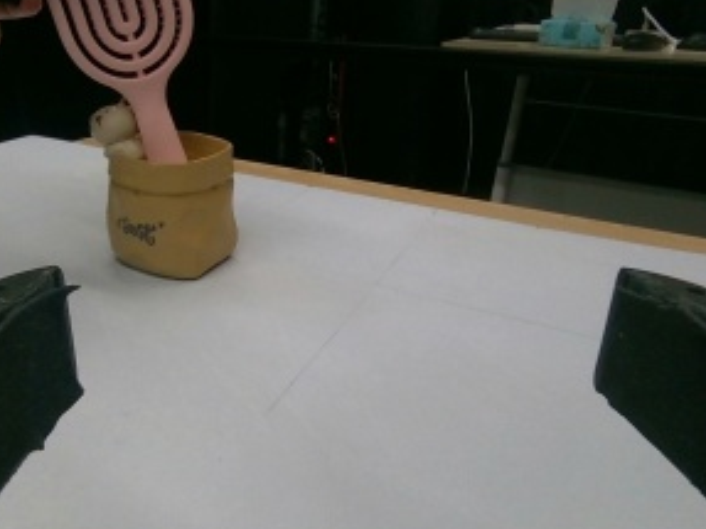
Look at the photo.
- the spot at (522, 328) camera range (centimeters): 30
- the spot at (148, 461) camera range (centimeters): 20
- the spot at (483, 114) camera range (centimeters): 167
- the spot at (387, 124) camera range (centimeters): 177
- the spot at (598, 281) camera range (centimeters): 36
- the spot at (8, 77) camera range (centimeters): 120
